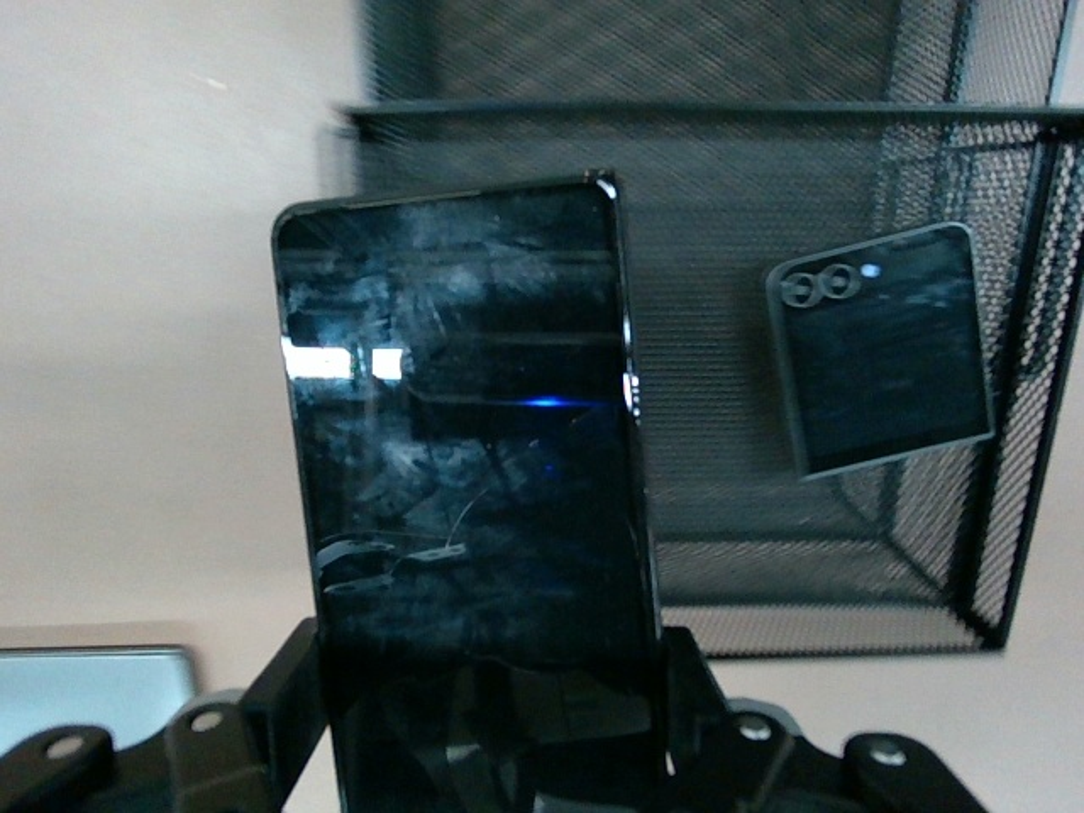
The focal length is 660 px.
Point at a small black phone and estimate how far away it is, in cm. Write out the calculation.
Location: (890, 349)
Edges: (860, 242), (907, 454)
Apparent size = √((907 − 860)² + (454 − 242)²) = 217 px
True size ≈ 8.0 cm
Depth = focal length × true size ÷ apparent size = 660 × 8.0 ÷ 217 = 24.3 cm
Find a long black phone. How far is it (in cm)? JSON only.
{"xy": [464, 492], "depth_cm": 14.3}
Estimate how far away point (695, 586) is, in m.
0.286
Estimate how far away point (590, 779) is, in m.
0.145
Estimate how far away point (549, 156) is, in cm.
24.1
